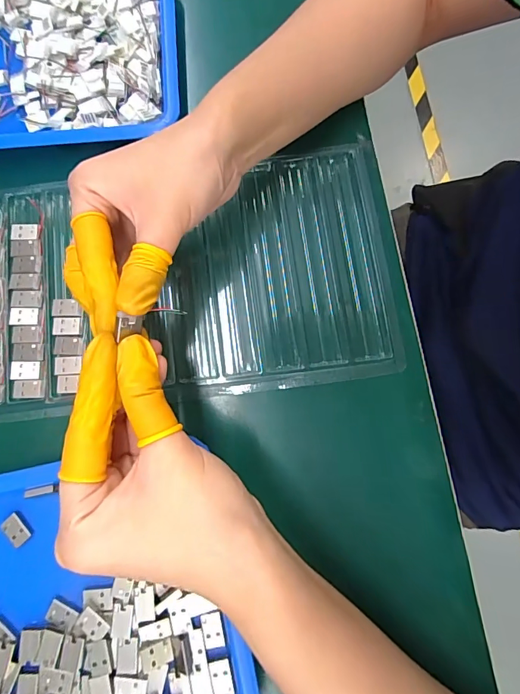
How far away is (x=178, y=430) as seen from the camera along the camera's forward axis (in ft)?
0.588

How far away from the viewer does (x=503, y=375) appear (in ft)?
1.162

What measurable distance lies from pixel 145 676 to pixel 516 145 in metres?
1.217

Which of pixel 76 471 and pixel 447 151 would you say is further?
pixel 447 151

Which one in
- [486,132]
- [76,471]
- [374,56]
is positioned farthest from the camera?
[486,132]

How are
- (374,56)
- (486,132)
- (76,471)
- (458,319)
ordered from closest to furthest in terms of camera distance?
(76,471)
(374,56)
(458,319)
(486,132)

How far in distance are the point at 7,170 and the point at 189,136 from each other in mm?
179

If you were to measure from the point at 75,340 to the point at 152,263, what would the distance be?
0.371 ft

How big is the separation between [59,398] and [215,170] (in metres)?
0.176

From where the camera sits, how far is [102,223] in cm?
18.9

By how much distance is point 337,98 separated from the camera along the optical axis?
0.847 ft

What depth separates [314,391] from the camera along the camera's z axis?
27.8 cm

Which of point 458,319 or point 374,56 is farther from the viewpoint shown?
point 458,319

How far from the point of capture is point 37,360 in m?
0.265

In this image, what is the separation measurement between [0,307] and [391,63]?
32.2 cm

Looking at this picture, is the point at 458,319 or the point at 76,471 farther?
the point at 458,319

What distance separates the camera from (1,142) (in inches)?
10.03

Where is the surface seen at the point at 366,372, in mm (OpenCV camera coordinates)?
(69, 13, 278)

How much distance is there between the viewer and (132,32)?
27.6 centimetres

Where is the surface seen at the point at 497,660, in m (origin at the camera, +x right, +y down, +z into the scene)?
(0.596, 0.780, 1.191)

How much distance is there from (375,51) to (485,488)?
0.399 meters

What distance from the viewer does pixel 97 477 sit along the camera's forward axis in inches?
6.61

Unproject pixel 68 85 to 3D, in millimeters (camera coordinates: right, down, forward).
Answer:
(-143, -195, 270)
